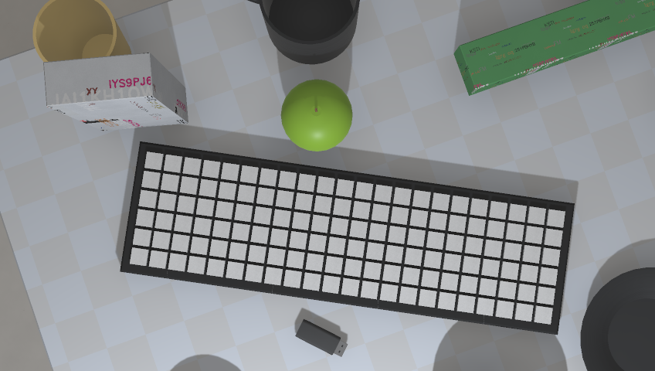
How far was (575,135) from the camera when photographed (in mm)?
853

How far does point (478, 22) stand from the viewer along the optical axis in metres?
0.859

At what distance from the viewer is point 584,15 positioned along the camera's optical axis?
81.8 cm

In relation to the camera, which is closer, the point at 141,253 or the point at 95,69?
the point at 95,69

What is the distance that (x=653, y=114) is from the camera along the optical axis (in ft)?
2.801

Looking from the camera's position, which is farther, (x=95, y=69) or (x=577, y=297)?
(x=577, y=297)

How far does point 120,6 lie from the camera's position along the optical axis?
1611 mm

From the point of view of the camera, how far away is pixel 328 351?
834 millimetres

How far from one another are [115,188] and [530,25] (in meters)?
0.438

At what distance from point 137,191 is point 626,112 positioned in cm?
49.5

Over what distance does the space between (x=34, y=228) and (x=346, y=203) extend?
0.313 metres

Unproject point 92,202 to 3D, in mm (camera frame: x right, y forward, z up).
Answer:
(-236, 851, -17)

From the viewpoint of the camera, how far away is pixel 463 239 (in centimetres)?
83.1

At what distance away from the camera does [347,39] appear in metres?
0.816

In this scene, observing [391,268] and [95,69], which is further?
[391,268]

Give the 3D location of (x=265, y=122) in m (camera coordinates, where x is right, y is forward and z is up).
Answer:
(-0.063, 0.854, 0.063)

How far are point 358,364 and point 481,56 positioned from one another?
325 millimetres
